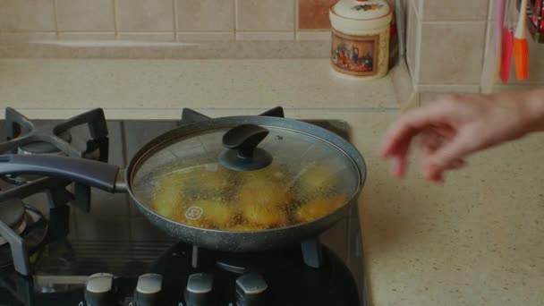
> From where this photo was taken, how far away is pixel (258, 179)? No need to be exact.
approx. 1.5 m
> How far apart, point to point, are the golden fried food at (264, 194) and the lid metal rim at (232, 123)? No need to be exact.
approx. 0.2 m
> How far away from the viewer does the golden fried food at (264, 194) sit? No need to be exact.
approx. 1.4 m
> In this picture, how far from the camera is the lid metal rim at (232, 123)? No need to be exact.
approx. 1.6 m
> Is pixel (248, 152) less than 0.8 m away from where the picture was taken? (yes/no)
no
